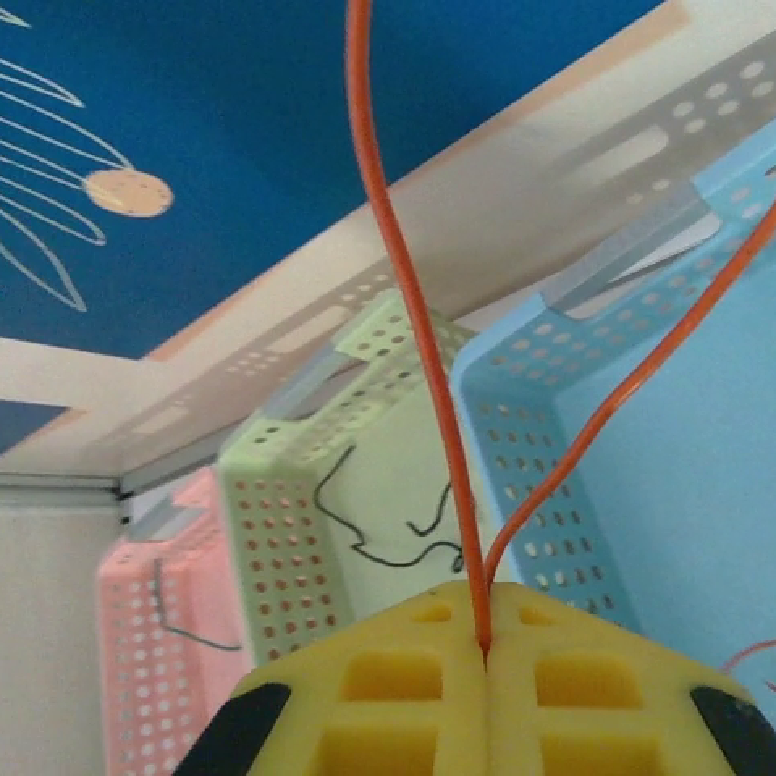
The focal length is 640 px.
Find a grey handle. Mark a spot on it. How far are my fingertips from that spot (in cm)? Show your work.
Where the fingertips would meet: pixel (489, 615), depth ≈ 9.4 cm
Grey handle: pixel (683, 209), depth ≈ 25.7 cm
Ahead = object depth - fingertip depth = 25.7 - 9.4 = 16.3 cm
Right of the fingertips ≈ 8.1 cm
Down from the fingertips ≈ -10.6 cm
Total distance = √(ahead² + right² + down²) = √(16.3² + 8.1² + (-10.6)²) = 21.1 cm
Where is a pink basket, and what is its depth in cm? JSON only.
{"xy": [168, 679], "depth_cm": 54.6}
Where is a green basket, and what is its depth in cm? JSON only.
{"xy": [306, 586], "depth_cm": 44.4}
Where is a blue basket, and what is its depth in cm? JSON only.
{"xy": [729, 516], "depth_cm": 30.2}
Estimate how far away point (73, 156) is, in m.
0.26
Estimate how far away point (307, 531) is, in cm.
46.8
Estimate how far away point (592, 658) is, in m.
0.07
